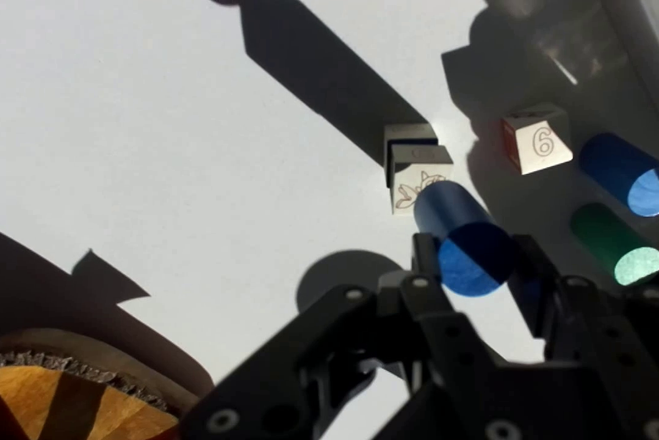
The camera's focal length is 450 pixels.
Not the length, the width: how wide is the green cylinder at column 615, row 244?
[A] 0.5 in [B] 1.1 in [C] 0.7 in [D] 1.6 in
B
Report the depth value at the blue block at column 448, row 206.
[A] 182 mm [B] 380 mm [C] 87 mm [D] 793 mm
A
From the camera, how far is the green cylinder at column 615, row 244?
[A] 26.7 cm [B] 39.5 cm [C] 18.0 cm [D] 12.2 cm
A
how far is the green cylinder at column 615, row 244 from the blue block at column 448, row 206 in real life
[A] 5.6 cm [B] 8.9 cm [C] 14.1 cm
C
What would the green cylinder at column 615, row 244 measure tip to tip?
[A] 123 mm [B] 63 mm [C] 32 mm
B
